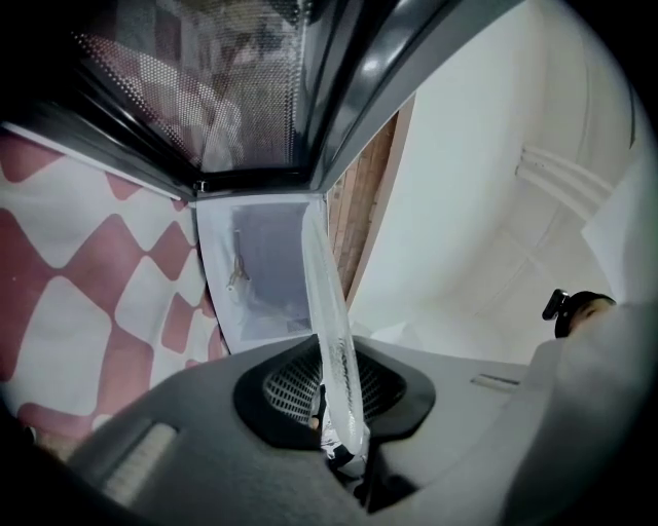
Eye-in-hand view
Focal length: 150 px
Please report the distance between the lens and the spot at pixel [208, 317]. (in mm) ~258 millimeters
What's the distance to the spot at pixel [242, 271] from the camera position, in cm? ~41.2 centimeters
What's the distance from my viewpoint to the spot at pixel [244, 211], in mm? ~378 millimeters
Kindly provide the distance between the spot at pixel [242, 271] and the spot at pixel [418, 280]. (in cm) ~147.7 centimeters
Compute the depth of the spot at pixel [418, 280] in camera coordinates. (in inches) ~53.6 inches
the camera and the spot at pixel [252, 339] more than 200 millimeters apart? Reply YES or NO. YES
